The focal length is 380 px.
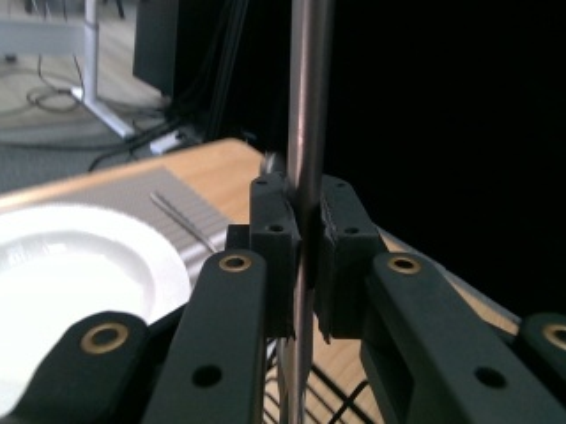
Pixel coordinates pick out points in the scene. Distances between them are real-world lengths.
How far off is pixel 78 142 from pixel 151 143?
30.9 centimetres

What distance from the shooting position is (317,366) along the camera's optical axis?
35.3cm

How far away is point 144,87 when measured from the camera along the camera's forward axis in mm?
2284

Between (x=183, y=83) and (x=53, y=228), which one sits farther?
(x=183, y=83)

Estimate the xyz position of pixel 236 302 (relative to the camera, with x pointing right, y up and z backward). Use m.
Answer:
(-0.008, -0.015, -0.064)

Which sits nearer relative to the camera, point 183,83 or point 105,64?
point 183,83

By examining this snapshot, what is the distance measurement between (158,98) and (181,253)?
2.031 meters

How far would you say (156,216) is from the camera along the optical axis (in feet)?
1.485

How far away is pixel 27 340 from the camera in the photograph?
285 millimetres

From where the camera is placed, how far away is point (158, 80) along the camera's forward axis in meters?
1.907

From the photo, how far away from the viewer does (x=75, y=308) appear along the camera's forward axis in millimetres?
318

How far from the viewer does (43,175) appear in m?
1.396

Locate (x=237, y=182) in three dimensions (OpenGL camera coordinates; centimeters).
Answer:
(-6.7, 4.3, -56.4)

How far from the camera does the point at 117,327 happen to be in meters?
0.061

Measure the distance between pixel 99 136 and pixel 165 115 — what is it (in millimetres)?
400

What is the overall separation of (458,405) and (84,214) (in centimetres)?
39.2

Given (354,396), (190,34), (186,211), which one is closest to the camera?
(354,396)

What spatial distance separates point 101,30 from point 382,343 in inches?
136.85

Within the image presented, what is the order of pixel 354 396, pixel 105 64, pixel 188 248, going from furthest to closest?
1. pixel 105 64
2. pixel 188 248
3. pixel 354 396

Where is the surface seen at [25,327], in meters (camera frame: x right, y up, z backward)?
(-0.202, -0.091, -0.292)

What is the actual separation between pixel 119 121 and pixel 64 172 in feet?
1.587

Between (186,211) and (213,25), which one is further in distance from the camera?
(213,25)

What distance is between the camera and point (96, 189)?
459 millimetres
